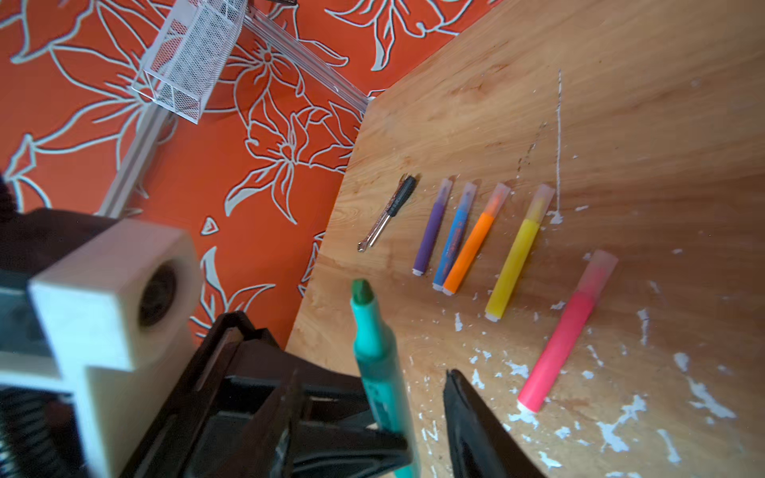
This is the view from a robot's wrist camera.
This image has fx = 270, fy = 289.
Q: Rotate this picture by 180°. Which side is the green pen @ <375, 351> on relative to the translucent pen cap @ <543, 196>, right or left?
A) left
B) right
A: B
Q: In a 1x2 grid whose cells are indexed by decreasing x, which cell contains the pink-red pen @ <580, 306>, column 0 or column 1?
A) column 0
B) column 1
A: A
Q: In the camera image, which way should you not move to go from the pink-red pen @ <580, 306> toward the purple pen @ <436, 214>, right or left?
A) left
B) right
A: B
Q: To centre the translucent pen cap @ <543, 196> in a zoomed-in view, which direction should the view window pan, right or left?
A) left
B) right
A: B
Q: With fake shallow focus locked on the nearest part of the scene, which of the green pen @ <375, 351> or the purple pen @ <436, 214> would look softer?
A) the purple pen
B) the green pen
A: A
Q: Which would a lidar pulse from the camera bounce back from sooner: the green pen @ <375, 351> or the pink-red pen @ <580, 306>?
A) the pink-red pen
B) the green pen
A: B
